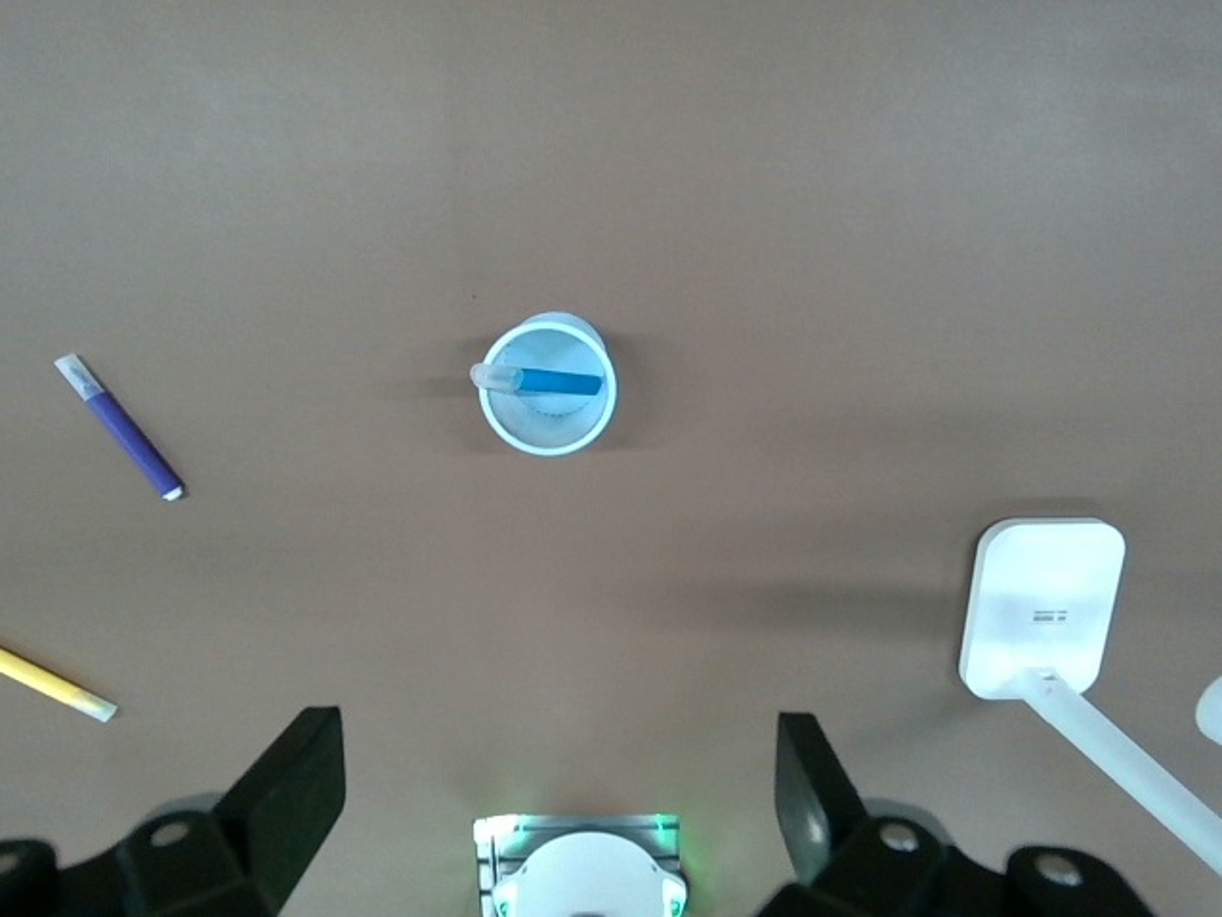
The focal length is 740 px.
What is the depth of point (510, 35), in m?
0.51
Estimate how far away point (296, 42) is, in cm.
51.1
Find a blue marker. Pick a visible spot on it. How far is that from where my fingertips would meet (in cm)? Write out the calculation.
Where the fingertips would meet: at (566, 730), depth ≈ 16.4 cm
Blue marker: at (100, 400), depth ≈ 57.3 cm
Forward = object depth - fingertip depth = 57.3 - 16.4 = 40.9 cm
Right of the fingertips ≈ -39.3 cm
Down from the fingertips ≈ -10.8 cm
Total distance = √(forward² + right² + down²) = √(40.9² + (-39.3)² + (-10.8)²) = 57.7 cm
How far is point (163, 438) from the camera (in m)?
0.59
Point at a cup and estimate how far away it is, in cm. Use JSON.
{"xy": [541, 425], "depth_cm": 55.3}
